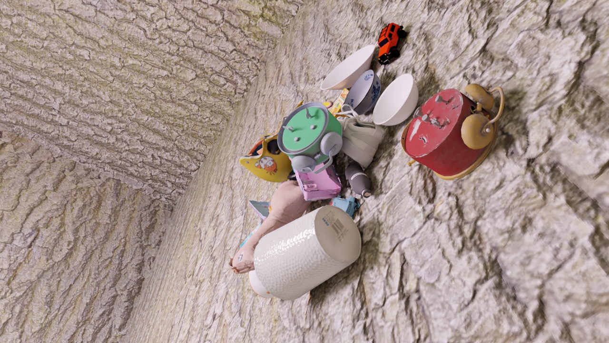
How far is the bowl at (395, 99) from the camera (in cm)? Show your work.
Edges: (412, 75), (376, 124)
True size ≈ 11.5 cm
Apparent size = √((412 - 376)² + (124 - 75)²) = 61 px
Focal length ≈ 440 px
Depth = focal length · true size / apparent size = 440 · 11.5 / 61 = 83.0 cm
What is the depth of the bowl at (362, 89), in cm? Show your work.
Edges: (377, 76), (352, 109)
True size ≈ 9.4 cm
Apparent size = √((377 - 352)² + (109 - 76)²) = 41 px
Depth = focal length · true size / apparent size = 440 · 9.4 / 41 = 100.9 cm
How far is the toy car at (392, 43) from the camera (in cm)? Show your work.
Edges: (396, 23), (382, 64)
True size ≈ 10.1 cm
Apparent size = √((396 - 382)² + (64 - 23)²) = 43 px
Depth = focal length · true size / apparent size = 440 · 10.1 / 43 = 103.3 cm
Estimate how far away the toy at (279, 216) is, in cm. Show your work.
Edges: (300, 188), (233, 271)
True size ≈ 23.2 cm
Apparent size = √((300 - 233)² + (271 - 188)²) = 107 px
Depth = focal length · true size / apparent size = 440 · 23.2 / 107 = 95.4 cm
